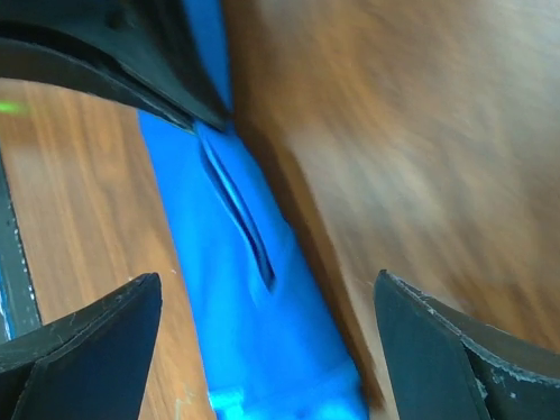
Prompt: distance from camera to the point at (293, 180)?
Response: Around 205 mm.

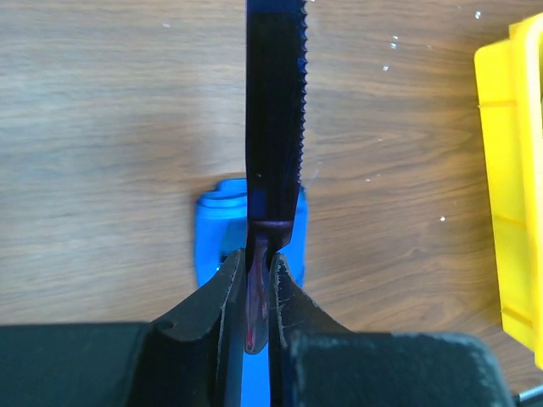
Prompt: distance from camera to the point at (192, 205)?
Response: Around 260 mm.

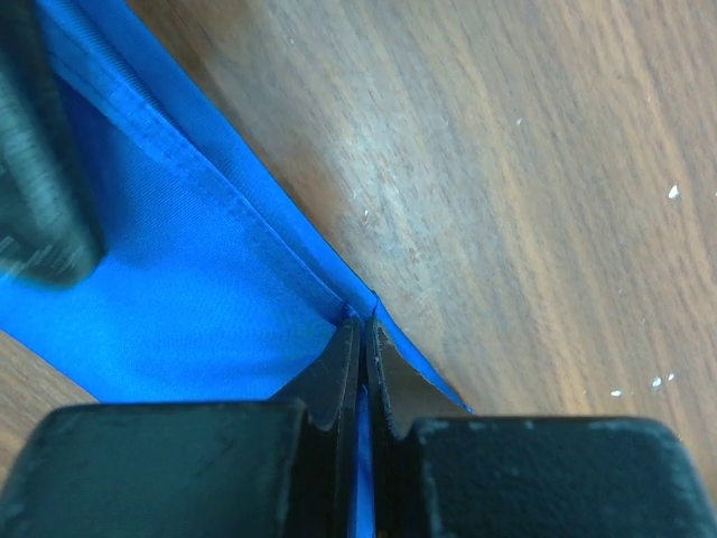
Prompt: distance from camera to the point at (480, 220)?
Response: Around 152 mm.

